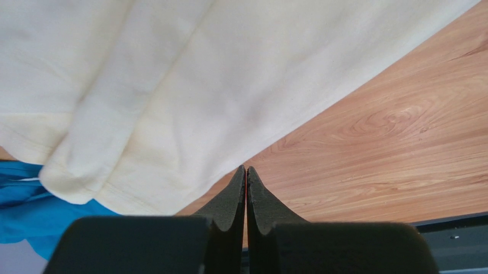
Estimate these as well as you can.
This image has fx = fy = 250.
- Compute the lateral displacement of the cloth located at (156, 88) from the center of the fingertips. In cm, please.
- Left by 6.6 centimeters.
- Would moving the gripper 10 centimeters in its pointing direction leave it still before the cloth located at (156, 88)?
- Nope.
